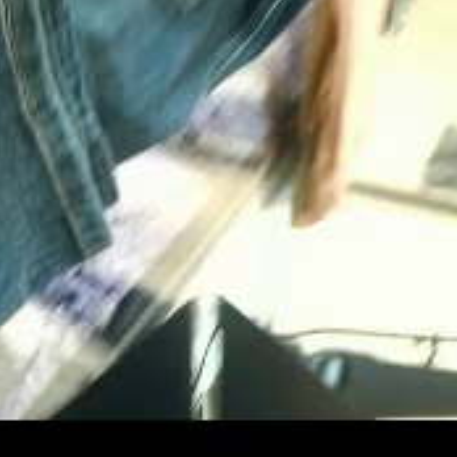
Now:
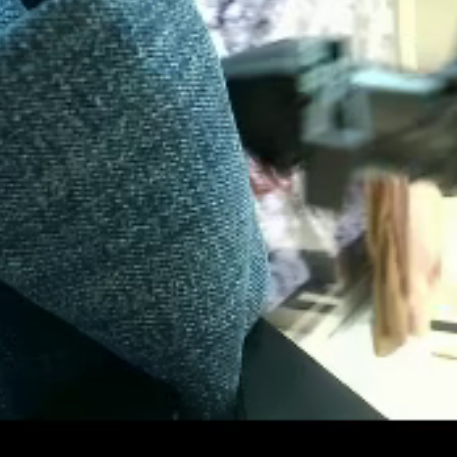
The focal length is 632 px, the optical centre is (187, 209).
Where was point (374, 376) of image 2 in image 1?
[284, 247]
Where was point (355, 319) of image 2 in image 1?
[277, 197]
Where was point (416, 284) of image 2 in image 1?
[337, 165]
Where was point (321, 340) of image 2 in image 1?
[249, 224]
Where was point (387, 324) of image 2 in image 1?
[304, 200]
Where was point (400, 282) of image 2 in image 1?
[324, 162]
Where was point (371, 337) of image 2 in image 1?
[287, 211]
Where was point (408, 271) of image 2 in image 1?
[333, 152]
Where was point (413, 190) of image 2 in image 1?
[352, 71]
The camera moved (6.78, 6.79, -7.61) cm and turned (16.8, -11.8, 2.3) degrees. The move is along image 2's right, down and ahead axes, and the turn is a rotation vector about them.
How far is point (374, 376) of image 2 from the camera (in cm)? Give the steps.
Same point in image 1: (284, 247)
Lens distortion: small
Corrected for the turn = (284, 247) rotated by (-16.8, 11.8, -2.3) degrees = (442, 443)
Disparity in x = 442 − 374 = 68 px
Pixels from centre = 442 − 187 = 255 px
Depth = (focal length × move right − pixels from centre × move ahead) ÷ disparity = (632 × 6.78 − 255 × (-7.61)) ÷ 68 = (4284.96 − (-1940.55)) ÷ 68 = 6225.51 ÷ 68 = 91.6 cm
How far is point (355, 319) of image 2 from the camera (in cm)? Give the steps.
Same point in image 1: (277, 197)
Lens distortion: small
Corrected for the turn = (277, 197) rotated by (-16.8, 11.8, -2.3) degrees = (427, 385)
Disparity in x = 427 − 355 = 72 px
Pixels from centre = 427 − 187 = 240 px
Depth = (focal length × move right − pixels from centre × move ahead) ÷ disparity = (632 × 6.78 − 240 × (-7.61)) ÷ 72 = (4284.96 − (-1826.4)) ÷ 72 = 6111.36 ÷ 72 = 84.9 cm
